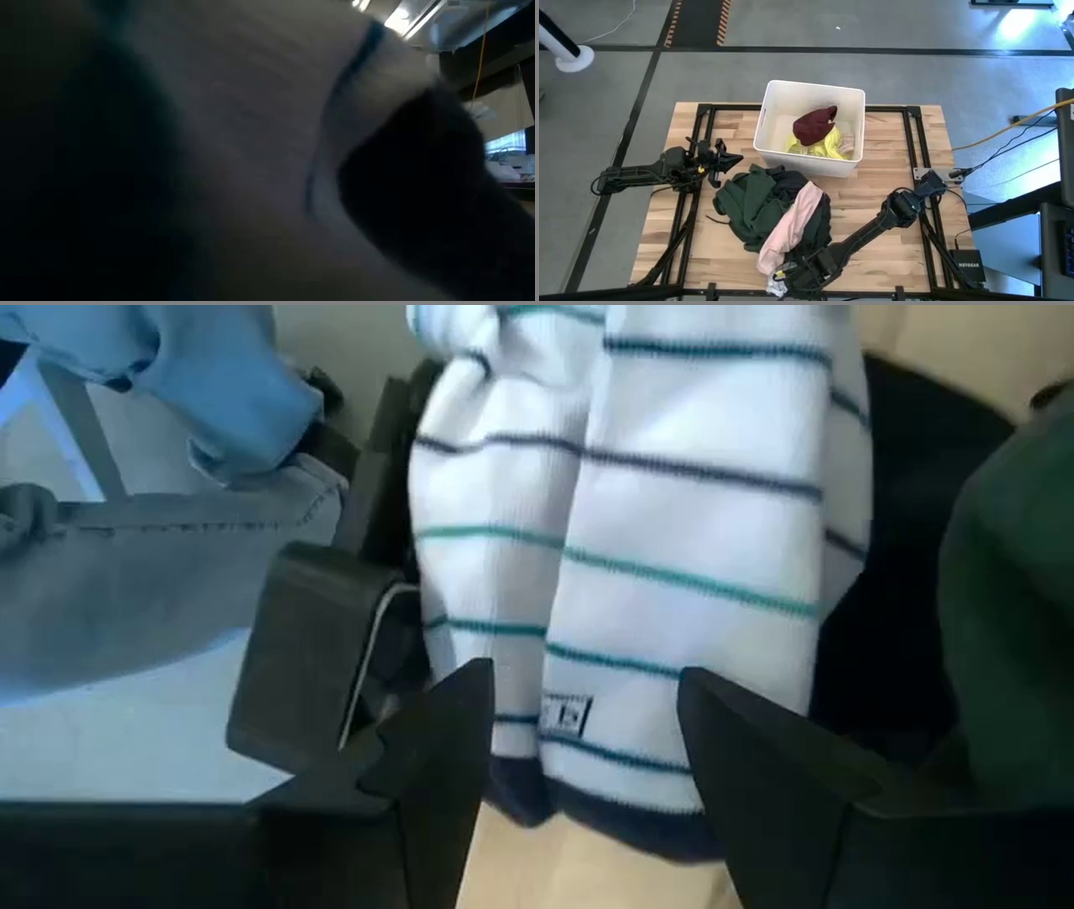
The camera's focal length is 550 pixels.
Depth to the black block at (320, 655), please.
0.101 m
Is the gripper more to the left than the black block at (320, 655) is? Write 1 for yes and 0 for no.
0
